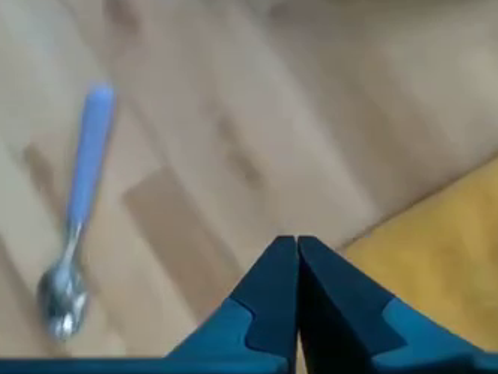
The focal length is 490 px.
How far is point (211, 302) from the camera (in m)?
0.308
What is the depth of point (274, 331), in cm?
6.4
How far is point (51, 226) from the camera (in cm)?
32.7
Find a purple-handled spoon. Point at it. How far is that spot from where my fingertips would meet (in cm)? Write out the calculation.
Where the fingertips would meet: pixel (299, 256), depth ≈ 10.9 cm
Purple-handled spoon: pixel (63, 293), depth ≈ 32.2 cm
Forward = object depth − fingertip depth = 32.2 − 10.9 = 21.3 cm
Right of the fingertips ≈ -13.7 cm
Down from the fingertips ≈ 6.2 cm
Total distance = √(forward² + right² + down²) = √(21.3² + (-13.7)² + 6.2²) = 26.1 cm
